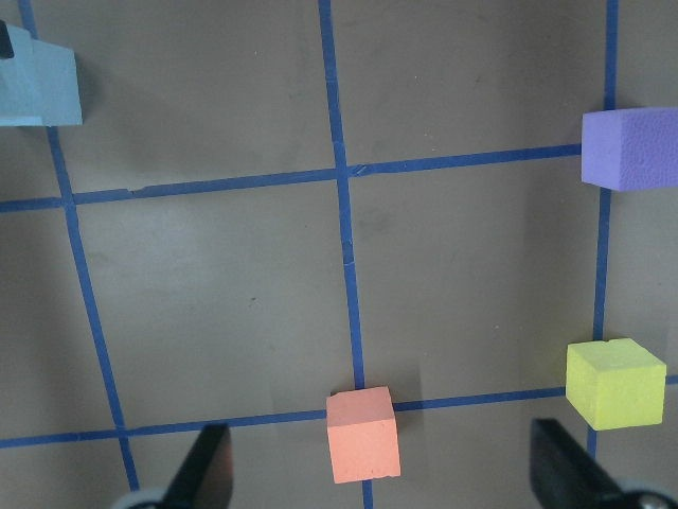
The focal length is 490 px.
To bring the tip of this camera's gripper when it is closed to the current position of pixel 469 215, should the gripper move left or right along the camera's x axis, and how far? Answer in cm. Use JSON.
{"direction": "right", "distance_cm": 10.5}

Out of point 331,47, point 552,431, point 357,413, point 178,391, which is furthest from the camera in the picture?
point 178,391

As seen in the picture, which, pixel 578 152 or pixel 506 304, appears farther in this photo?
pixel 506 304

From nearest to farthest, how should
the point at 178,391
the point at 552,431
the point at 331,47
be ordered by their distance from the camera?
the point at 552,431, the point at 331,47, the point at 178,391

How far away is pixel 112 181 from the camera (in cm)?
43.3

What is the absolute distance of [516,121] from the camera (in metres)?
0.426

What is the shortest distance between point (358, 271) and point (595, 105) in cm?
25.2

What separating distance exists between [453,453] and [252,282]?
0.273 m

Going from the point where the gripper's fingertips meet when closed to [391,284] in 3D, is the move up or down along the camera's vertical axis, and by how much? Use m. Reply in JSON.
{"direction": "up", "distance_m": 0.029}

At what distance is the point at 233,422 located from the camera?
0.496 metres

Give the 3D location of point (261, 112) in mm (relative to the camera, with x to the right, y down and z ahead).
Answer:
(-68, -121, 420)

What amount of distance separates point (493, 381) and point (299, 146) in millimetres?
295

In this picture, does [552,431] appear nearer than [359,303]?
Yes

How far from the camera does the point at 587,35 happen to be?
409 mm

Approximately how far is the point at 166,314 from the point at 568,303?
381mm

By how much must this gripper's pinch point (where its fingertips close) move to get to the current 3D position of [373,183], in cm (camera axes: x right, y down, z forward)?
(1.7, -12.0, 27.7)

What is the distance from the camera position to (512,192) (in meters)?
0.442

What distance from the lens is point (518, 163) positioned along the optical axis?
0.435m

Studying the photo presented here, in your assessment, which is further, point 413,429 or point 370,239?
point 413,429

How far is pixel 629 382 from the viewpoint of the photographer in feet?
1.398

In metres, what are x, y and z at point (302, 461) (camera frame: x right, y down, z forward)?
(-0.040, 0.214, 0.509)

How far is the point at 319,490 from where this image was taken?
518 mm

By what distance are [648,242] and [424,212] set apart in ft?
0.697

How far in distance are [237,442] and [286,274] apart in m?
0.187

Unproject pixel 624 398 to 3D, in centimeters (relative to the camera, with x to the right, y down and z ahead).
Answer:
(24.8, 12.6, 43.0)

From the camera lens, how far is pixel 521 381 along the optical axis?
490mm

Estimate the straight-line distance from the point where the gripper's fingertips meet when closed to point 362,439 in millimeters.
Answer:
294
